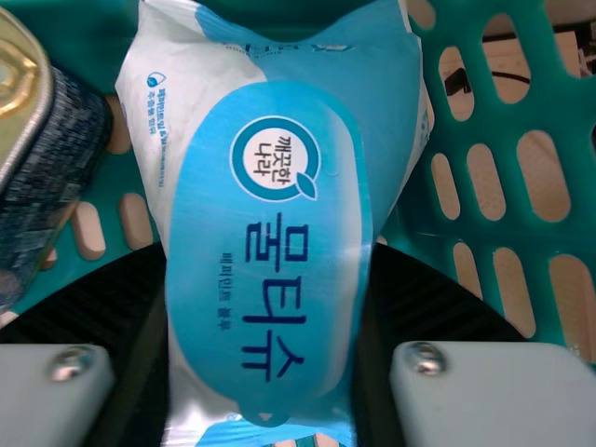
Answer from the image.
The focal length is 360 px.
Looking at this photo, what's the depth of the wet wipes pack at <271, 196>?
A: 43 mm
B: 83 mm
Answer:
B
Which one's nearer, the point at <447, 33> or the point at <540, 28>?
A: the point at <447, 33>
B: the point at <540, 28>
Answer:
B
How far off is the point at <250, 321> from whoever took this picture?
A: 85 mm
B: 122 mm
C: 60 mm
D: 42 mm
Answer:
A
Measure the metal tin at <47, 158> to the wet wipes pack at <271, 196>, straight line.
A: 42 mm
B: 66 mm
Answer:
B
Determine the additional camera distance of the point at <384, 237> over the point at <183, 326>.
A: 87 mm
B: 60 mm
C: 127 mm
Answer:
B
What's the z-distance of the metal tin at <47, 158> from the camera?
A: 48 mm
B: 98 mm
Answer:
B
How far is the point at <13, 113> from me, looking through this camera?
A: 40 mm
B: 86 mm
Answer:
B
